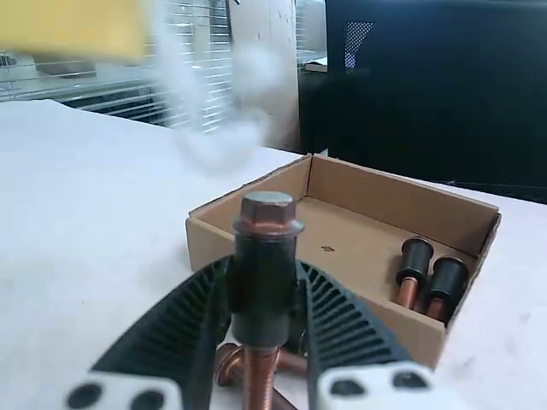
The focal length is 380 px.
In this image, which is closer: the spot at pixel <15, 206> or the spot at pixel <474, 28>?
The spot at pixel <15, 206>.
How much further away from here is the spot at pixel <455, 243> than the spot at pixel <370, 388>? Use mm.
240 mm.
In three-dimensional space, how far apart are the spot at pixel <455, 243> and the spot at pixel <474, 28>? Use mm.
448 mm.
What's the depth of the spot at pixel <31, 321> in this frame? Use mm.
233 mm.
Quick one: depth of the spot at pixel <363, 15>? Use mm.
649 mm.
Along the viewing direction, how far away is the spot at pixel <296, 173>? Use mm.
360 mm.
What's the as-the-crow-flies distance from the spot at pixel <31, 321> to the spot at pixel <363, 15>? Use mm.
638 mm.
